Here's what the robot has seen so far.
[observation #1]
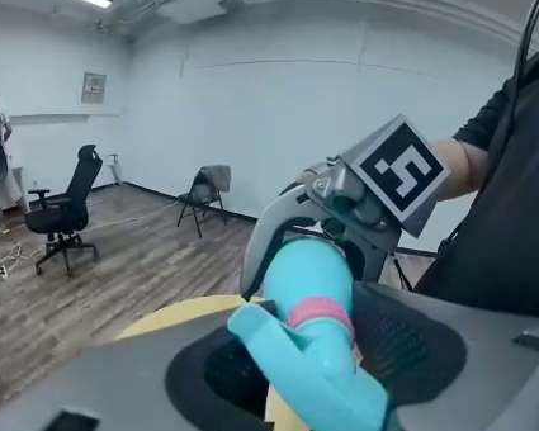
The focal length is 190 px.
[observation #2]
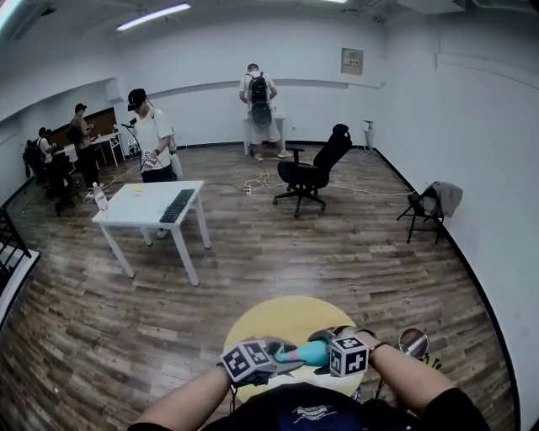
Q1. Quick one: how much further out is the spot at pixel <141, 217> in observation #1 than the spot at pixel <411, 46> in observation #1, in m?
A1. 1.51 m

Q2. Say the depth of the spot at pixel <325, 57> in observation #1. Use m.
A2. 1.82 m

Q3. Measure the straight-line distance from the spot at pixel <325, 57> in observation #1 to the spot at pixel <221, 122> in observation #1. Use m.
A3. 1.72 m

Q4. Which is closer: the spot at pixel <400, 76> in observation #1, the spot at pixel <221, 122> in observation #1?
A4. the spot at pixel <400, 76> in observation #1

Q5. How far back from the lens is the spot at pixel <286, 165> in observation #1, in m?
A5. 2.49 m

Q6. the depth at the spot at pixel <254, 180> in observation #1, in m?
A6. 2.77 m

